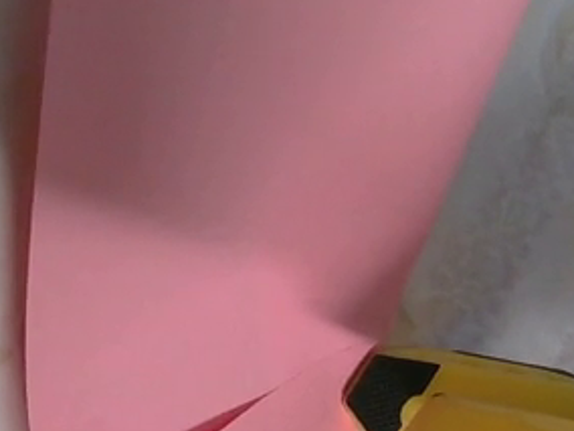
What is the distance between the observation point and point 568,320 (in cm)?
31.5

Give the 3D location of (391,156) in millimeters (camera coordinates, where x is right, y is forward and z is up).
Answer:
(19, 154, 11)

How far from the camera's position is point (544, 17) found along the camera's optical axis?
0.601ft

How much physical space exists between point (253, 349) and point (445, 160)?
0.198 ft

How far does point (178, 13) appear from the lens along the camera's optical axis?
0.324 feet

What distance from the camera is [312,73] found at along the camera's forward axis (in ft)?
0.41

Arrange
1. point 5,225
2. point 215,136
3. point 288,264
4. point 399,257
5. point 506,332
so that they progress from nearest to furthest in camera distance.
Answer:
point 5,225, point 215,136, point 288,264, point 399,257, point 506,332

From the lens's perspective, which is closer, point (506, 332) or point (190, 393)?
point (190, 393)

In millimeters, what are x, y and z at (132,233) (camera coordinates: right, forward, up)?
(-21, 106, -2)

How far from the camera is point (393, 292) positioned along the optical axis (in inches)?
7.01

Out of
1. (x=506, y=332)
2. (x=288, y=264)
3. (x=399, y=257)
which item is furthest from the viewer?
(x=506, y=332)

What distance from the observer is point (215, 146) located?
0.11 m

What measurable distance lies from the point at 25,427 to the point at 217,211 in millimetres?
42

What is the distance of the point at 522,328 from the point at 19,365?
20.5 centimetres

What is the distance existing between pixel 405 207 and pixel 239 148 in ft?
0.19

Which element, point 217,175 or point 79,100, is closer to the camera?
point 79,100

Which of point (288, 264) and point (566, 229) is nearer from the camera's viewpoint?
point (288, 264)

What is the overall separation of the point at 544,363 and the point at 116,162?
252mm

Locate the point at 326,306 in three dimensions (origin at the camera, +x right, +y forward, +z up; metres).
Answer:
(0.007, 0.156, -0.018)

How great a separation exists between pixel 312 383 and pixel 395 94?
0.199ft

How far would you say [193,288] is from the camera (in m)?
0.12

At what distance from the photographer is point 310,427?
17.4cm

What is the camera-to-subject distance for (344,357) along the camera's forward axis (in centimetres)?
17.2
